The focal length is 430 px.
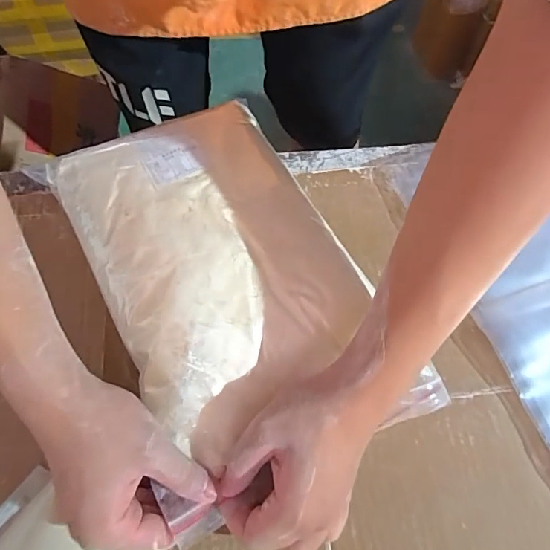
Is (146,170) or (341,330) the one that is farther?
(146,170)

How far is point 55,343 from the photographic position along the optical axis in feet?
0.847

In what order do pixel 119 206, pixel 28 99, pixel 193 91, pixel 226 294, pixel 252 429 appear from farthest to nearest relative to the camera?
pixel 28 99 > pixel 193 91 > pixel 119 206 > pixel 226 294 > pixel 252 429

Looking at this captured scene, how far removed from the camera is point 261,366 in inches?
11.80

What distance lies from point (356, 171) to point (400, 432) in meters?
0.256

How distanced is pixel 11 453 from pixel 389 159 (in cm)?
42.9

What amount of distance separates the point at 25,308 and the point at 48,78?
25.04 inches

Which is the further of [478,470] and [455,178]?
[478,470]

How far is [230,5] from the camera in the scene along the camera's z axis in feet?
1.487

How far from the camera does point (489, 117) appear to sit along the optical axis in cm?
24.1

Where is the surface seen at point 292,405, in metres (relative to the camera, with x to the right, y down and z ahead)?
(0.011, 0.080, 0.265)

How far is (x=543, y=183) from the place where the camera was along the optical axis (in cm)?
23.1

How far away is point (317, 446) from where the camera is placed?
0.253 metres

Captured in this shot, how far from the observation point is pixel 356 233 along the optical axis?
0.413 meters

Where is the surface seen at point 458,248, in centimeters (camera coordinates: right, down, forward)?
(10.3, -1.5, 24.3)

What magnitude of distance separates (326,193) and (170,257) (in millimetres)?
186

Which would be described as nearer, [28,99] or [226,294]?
[226,294]

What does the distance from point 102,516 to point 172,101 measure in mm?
488

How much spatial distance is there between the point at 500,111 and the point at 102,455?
29.0 cm

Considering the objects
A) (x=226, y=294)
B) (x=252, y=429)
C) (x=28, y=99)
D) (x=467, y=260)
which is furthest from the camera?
(x=28, y=99)

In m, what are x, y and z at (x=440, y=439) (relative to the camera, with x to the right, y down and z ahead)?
(0.126, 0.126, 0.330)

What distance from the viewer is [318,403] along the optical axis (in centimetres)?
26.1

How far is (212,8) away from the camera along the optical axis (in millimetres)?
453
